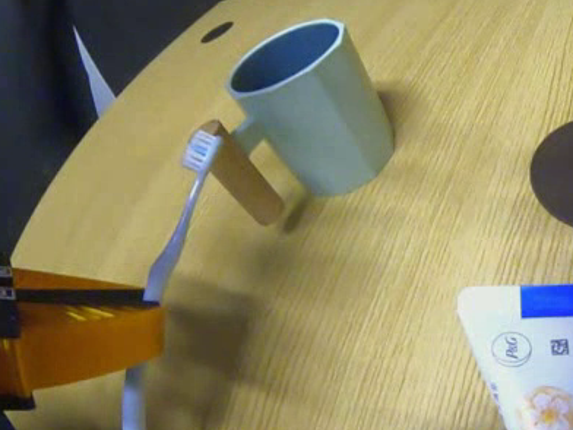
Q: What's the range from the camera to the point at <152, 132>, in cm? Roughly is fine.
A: 59
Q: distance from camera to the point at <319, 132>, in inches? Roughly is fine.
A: 11
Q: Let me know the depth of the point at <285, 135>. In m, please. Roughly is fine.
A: 0.28
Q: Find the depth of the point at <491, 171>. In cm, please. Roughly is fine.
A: 25
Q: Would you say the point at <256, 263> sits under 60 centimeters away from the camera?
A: Yep.
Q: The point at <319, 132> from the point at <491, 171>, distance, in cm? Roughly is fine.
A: 11
